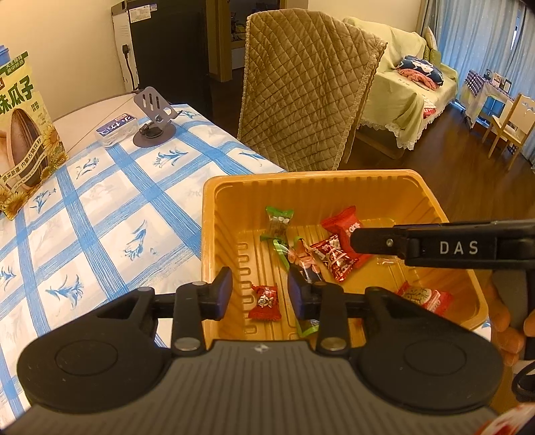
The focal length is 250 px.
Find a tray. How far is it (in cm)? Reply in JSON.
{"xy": [214, 214], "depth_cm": 23.0}
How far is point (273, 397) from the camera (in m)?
0.042
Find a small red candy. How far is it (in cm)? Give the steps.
Pixel: (265, 303)
Opposite edges: (264, 321), (266, 285)
Size in the image = √((266 − 264)² + (321 − 285)²) = 36 px
Physical size ≈ 3.4 cm
Depth = focal length × physical size ÷ size in the image = 250 × 3.4 ÷ 36 = 23.6 cm
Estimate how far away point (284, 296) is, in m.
0.245
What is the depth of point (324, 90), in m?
0.623
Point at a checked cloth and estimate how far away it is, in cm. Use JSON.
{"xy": [100, 214], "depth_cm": 30.4}
